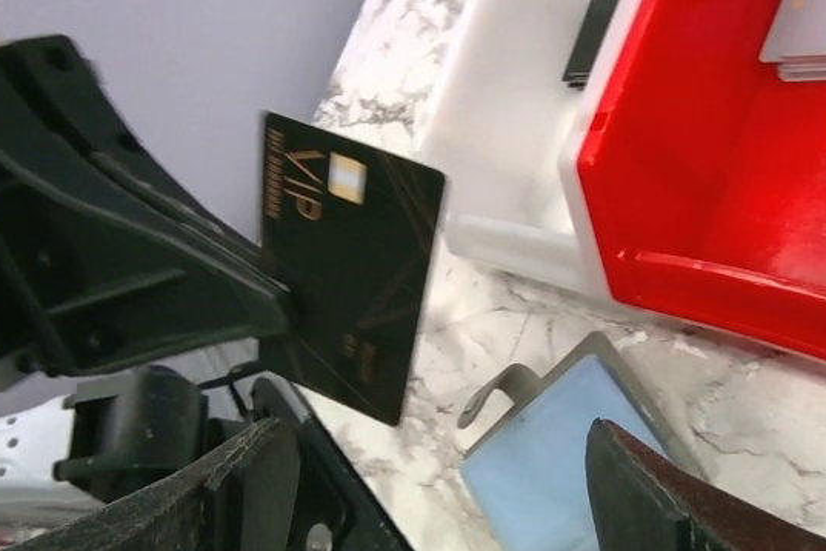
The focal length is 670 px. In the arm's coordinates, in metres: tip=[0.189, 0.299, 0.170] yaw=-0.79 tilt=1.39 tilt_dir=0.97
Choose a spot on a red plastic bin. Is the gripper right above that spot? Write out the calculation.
Red plastic bin: at (759, 179)
Spot straight below the gripper: (756, 519)
Offset right in the picture: about 0.032 m
Offset up in the picture: about 0.133 m
Picture right, in the arm's axes = (cos(yaw), sin(yaw)) = (cos(-0.79), sin(-0.79)) = (0.704, -0.710)
Picture up, in the arm's axes = (-sin(yaw), cos(yaw)) = (0.710, 0.704)
Move = offset right * picture right + offset up * picture up = 0.032 * (0.704, -0.710) + 0.133 * (0.710, 0.704) = (0.117, 0.071) m
Target = tip + move = (0.189, 0.299) + (0.117, 0.071) = (0.306, 0.370) m
Length of the move = sqrt(0.117^2 + 0.071^2) = 0.137 m
Lined up (within 0.02 m)? 0.137 >= 0.02, so no
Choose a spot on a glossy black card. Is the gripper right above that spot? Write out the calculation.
Glossy black card: at (351, 197)
Spot straight below the gripper: (756, 519)
Offset right in the picture: about -0.013 m
Offset up in the picture: about 0.062 m
Picture right, in the arm's axes = (cos(yaw), sin(yaw)) = (cos(-0.79), sin(-0.79)) = (0.704, -0.710)
Picture up, in the arm's axes = (-sin(yaw), cos(yaw)) = (0.710, 0.704)
Move = offset right * picture right + offset up * picture up = -0.013 * (0.704, -0.710) + 0.062 * (0.710, 0.704) = (0.035, 0.053) m
Target = tip + move = (0.189, 0.299) + (0.035, 0.053) = (0.224, 0.352) m
Length of the move = sqrt(0.035^2 + 0.053^2) = 0.064 m
Lined up (within 0.02 m)? 0.064 >= 0.02, so no
